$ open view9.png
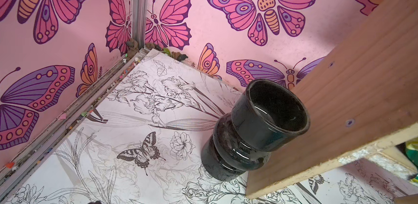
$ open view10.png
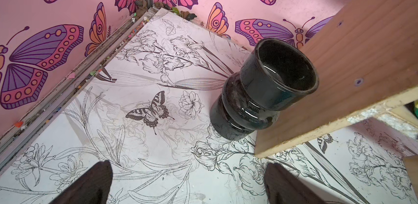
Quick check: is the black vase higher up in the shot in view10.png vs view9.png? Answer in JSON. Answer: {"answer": "yes"}
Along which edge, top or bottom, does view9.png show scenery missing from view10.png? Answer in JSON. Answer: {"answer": "top"}
